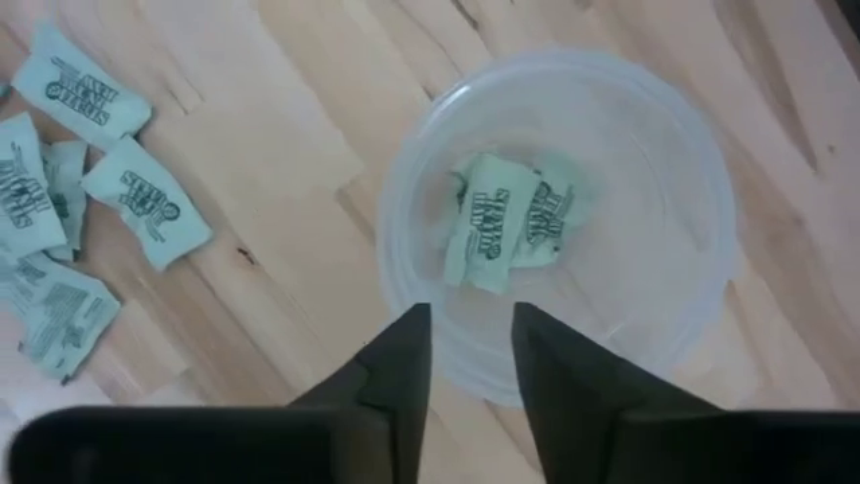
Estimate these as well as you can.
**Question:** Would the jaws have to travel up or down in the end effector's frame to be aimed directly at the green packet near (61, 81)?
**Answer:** up

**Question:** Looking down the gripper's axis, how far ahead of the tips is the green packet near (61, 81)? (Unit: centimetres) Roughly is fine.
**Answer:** 12

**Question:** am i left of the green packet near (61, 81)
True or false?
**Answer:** false

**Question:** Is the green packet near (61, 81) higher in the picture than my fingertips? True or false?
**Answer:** true

